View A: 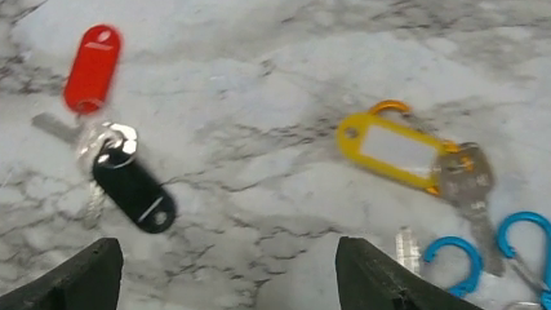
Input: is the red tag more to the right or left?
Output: left
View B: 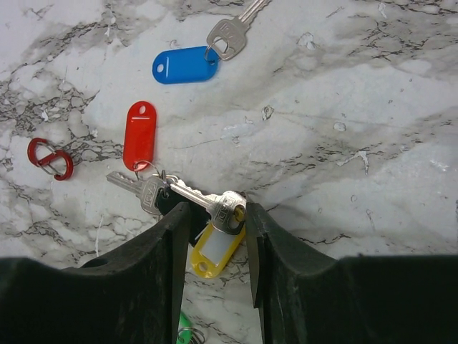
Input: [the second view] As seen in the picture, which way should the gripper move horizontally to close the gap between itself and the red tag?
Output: left
